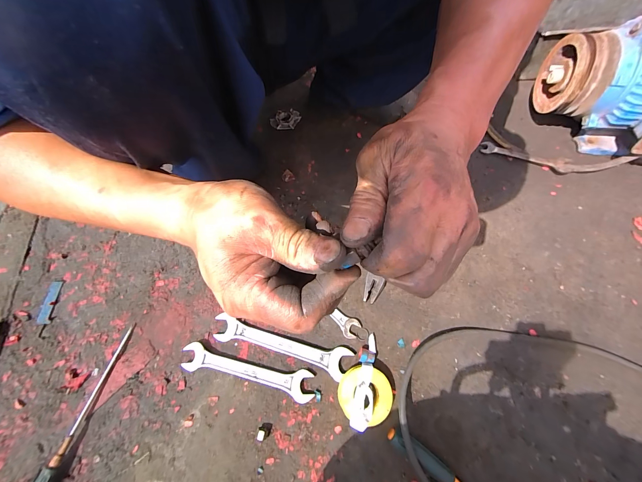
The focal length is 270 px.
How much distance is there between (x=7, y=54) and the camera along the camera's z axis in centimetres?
9.8

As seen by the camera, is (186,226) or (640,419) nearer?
(186,226)

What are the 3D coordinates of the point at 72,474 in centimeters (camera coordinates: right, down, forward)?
(-33.2, 31.2, 36.5)

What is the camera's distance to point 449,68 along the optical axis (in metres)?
0.188

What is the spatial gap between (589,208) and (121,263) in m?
0.820

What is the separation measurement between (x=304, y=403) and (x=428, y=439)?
0.174m

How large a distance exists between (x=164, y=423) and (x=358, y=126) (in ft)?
2.036

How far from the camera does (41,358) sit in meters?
0.423

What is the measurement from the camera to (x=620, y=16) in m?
0.565

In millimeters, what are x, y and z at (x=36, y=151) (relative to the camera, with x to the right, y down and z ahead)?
(-215, -68, 207)

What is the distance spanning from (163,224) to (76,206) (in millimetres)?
80

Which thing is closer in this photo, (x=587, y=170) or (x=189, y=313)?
(x=189, y=313)

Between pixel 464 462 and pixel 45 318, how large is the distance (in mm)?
662

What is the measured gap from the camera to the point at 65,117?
4.78 inches

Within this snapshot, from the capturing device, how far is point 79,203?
20.0 centimetres

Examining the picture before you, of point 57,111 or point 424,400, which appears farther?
point 424,400

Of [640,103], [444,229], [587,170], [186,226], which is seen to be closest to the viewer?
[444,229]

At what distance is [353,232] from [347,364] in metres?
0.319

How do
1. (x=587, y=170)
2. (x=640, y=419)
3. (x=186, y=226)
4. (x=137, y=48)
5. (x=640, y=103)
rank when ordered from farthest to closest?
(x=587, y=170) > (x=640, y=103) > (x=640, y=419) > (x=186, y=226) > (x=137, y=48)

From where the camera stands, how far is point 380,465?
1.173 ft

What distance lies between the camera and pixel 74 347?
1.411 ft

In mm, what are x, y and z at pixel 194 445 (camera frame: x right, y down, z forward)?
(-172, 278, 370)

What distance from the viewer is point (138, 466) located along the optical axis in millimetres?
366
